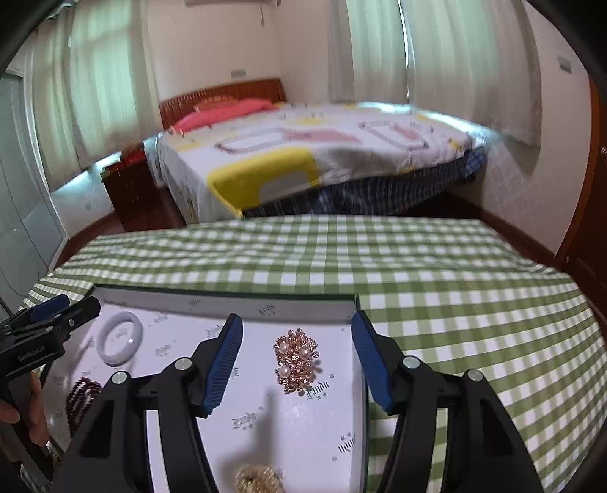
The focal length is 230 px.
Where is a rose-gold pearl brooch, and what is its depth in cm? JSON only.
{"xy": [298, 360], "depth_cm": 16.4}
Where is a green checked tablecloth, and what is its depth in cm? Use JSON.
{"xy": [455, 295], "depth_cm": 19.7}
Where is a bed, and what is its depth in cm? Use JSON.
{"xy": [303, 159], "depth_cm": 42.1}
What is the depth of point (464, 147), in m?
0.789
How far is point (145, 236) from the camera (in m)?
0.400
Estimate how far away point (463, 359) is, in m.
0.149
